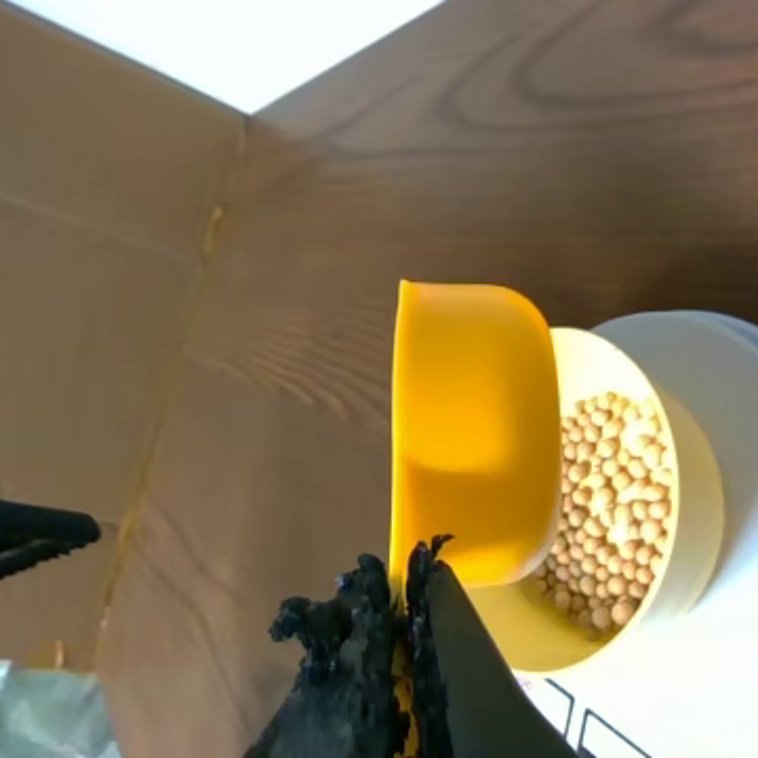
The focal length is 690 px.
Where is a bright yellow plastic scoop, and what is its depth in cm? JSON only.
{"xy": [476, 377], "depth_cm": 12.9}
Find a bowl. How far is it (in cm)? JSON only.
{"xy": [546, 649], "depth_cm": 24.0}
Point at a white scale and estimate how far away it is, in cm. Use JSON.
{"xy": [714, 691], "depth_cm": 22.7}
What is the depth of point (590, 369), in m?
0.247
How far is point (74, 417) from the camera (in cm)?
89.7
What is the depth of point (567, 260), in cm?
36.7
